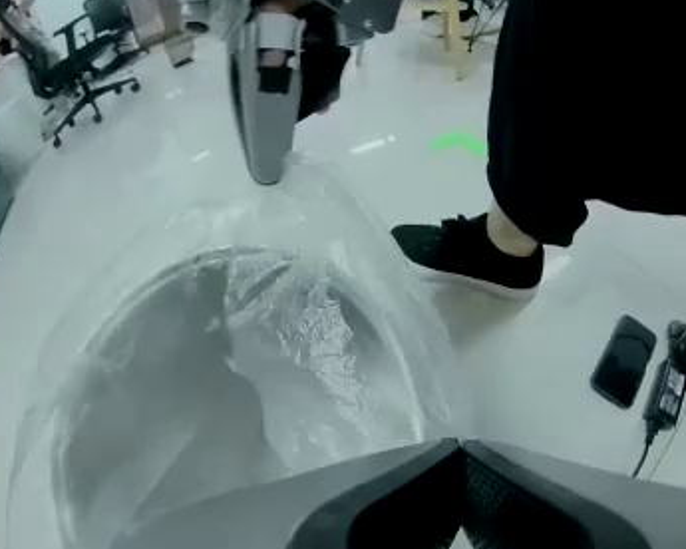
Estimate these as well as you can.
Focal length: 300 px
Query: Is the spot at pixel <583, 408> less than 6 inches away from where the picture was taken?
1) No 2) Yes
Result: 1)
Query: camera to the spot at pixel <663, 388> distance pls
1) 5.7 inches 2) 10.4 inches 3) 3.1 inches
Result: 2)
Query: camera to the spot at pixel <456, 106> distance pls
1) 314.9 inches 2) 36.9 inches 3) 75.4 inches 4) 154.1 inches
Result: 2)
